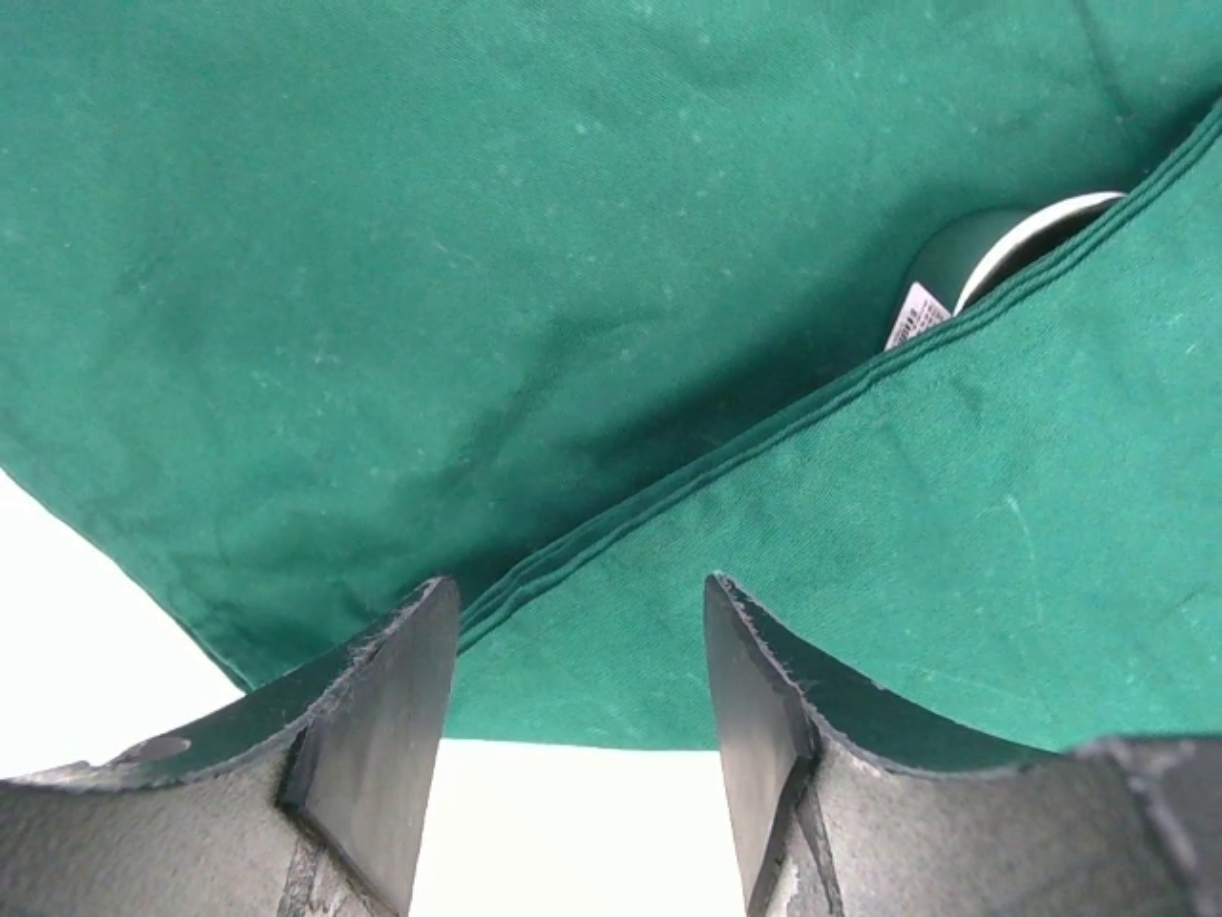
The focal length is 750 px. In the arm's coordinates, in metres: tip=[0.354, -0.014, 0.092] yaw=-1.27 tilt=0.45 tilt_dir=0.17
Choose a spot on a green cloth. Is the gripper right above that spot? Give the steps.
Green cloth: pixel (379, 285)
Where the gripper would land: (577, 449)
Gap right in the picture ≈ -0.050 m
Gap up in the picture ≈ 0.047 m
Picture right, in the arm's axes = (cos(yaw), sin(yaw)) = (cos(-1.27), sin(-1.27)) = (0.296, -0.955)
Picture up, in the arm's axes = (-sin(yaw), cos(yaw)) = (0.955, 0.296)
Move = gap right · picture right + gap up · picture up = -0.050 · (0.296, -0.955) + 0.047 · (0.955, 0.296) = (0.030, 0.062) m
Goal = tip + move = (0.354, -0.014) + (0.030, 0.062) = (0.384, 0.048) m
Length of the move = √(0.030² + 0.062²) = 0.069 m
Lined up (within 0.02 m)? 0.069 ≥ 0.02, so no
